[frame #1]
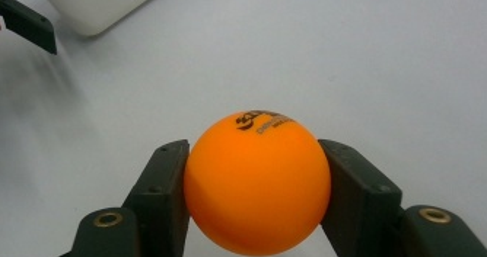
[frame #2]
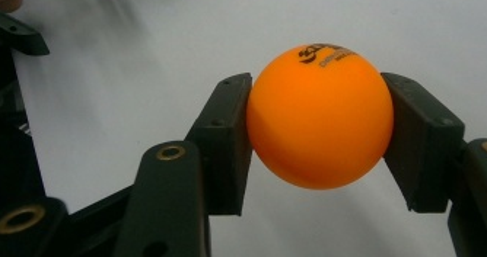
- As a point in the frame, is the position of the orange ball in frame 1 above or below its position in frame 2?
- below
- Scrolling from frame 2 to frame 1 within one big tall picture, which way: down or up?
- up
